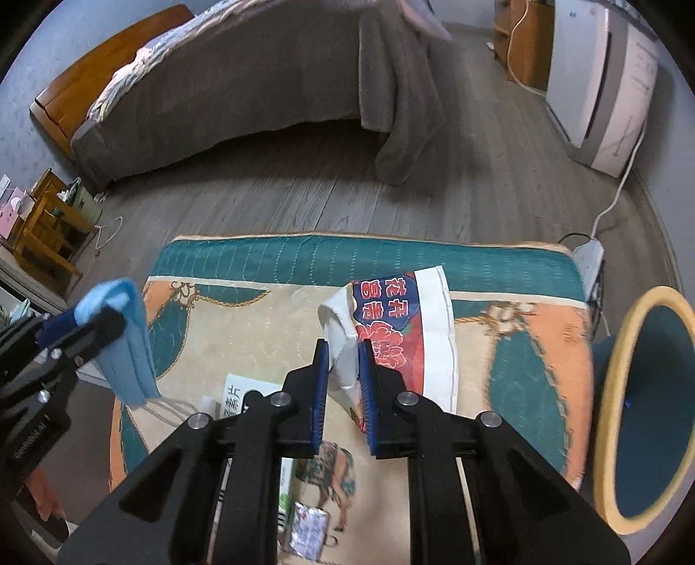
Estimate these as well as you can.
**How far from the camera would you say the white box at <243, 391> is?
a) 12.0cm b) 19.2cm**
b)

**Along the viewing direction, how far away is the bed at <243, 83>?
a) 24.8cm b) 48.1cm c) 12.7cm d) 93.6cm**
b)

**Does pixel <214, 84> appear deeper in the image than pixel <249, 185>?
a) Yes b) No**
b)

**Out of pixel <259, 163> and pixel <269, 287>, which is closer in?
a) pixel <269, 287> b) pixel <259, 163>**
a)

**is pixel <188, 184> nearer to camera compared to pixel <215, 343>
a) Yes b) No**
b)

